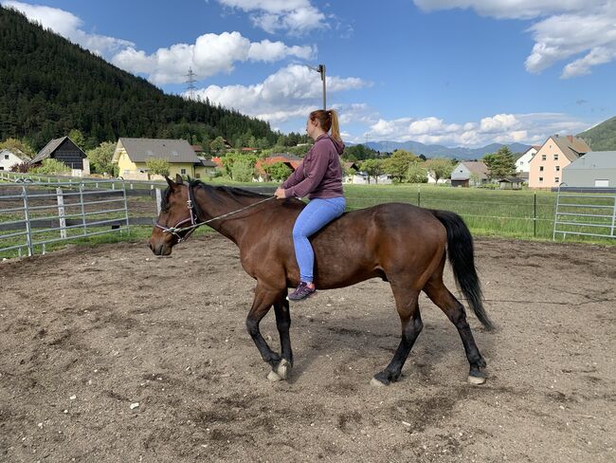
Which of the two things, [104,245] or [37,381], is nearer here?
[37,381]

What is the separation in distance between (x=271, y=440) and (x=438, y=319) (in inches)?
128

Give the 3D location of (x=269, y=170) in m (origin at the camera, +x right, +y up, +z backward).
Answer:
(-7.24, 11.53, -76.56)

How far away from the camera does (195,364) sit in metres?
4.06

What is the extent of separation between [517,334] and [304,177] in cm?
323

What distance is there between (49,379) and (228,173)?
2679 inches

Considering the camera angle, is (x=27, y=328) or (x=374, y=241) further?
(x=27, y=328)

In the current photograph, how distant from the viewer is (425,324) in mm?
5164

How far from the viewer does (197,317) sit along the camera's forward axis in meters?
5.41

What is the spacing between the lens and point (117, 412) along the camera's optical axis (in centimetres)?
324

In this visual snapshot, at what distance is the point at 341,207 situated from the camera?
3.71 meters

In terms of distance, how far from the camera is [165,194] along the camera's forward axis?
404 cm

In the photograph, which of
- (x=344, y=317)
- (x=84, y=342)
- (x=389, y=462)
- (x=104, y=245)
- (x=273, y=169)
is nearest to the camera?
(x=389, y=462)

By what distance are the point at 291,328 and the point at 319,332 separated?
380mm

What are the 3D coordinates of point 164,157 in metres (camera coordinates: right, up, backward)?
(-27.97, 14.31, -79.06)

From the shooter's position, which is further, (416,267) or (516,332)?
(516,332)

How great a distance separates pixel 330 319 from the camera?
539 cm

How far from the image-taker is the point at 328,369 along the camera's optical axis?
3.98m

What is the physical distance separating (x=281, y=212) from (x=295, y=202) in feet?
0.78

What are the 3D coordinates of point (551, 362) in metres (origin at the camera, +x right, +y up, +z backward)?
(2.42, -1.31, -4.04)

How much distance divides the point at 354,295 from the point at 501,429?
11.7 ft

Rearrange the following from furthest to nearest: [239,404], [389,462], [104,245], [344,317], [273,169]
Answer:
[273,169], [104,245], [344,317], [239,404], [389,462]

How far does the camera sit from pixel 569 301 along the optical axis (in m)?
6.07
